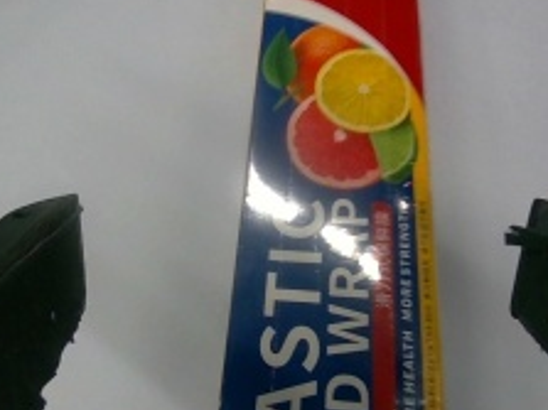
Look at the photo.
- camera-to-pixel (534, 146) distance: 221 mm
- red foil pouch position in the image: red foil pouch not found
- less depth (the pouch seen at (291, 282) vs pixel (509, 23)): can't see any pouch
